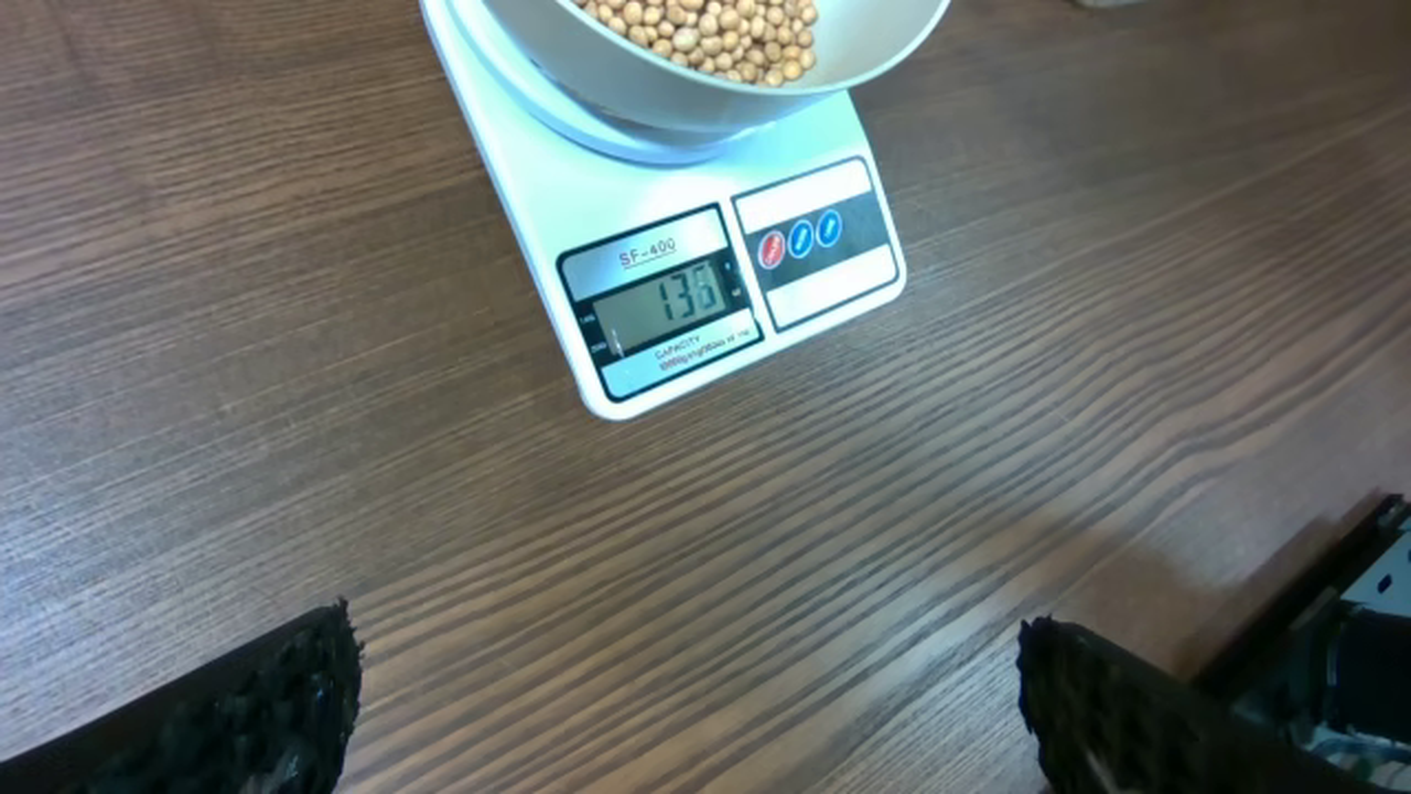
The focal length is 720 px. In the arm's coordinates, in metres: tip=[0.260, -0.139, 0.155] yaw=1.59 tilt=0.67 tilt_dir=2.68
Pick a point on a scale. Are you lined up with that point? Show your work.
Scale: pixel (713, 245)
Where the gripper would land, going straight down: (535, 550)
Error right in the picture ≈ 0.058 m
Error up in the picture ≈ 0.113 m
Picture right, in the arm's axes = (cos(yaw), sin(yaw)) = (cos(1.59), sin(1.59)) = (-0.019, 1.000)
Picture up, in the arm's axes = (-sin(yaw), cos(yaw)) = (-1.000, -0.019)
Move = error right * picture right + error up * picture up = 0.058 * (-0.019, 1.000) + 0.113 * (-1.000, -0.019) = (-0.114, 0.056) m
Target = tip + move = (0.260, -0.139) + (-0.114, 0.056) = (0.146, -0.083) m
Distance to move = sqrt((-0.114)^2 + 0.056^2) = 0.127 m
Lined up (within 0.02 m)? 0.127 >= 0.02, so no
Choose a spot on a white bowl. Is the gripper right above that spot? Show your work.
White bowl: pixel (644, 89)
Where the gripper would land, going straight down: (535, 550)
Error right in the picture ≈ 0.012 m
Error up in the picture ≈ 0.129 m
Picture right, in the arm's axes = (cos(yaw), sin(yaw)) = (cos(1.59), sin(1.59)) = (-0.019, 1.000)
Picture up, in the arm's axes = (-sin(yaw), cos(yaw)) = (-1.000, -0.019)
Move = error right * picture right + error up * picture up = 0.012 * (-0.019, 1.000) + 0.129 * (-1.000, -0.019) = (-0.129, 0.010) m
Target = tip + move = (0.260, -0.139) + (-0.129, 0.010) = (0.131, -0.129) m
Distance to move = sqrt((-0.129)^2 + 0.010^2) = 0.129 m
Lined up (within 0.02 m)? 0.129 >= 0.02, so no
